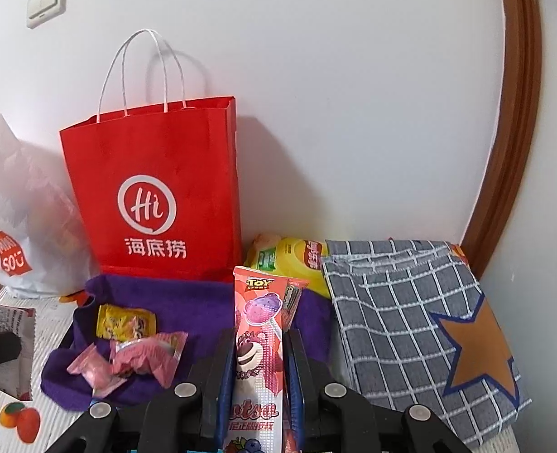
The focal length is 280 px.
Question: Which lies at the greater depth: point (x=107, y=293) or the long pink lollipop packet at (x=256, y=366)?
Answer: point (x=107, y=293)

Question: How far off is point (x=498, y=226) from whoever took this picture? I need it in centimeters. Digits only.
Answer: 42.0

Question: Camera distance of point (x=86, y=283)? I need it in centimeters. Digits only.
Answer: 34.5

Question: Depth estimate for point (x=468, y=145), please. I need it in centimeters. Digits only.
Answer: 40.1

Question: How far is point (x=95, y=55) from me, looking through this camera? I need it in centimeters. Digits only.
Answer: 30.0

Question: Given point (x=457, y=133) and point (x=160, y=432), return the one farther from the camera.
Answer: point (x=457, y=133)

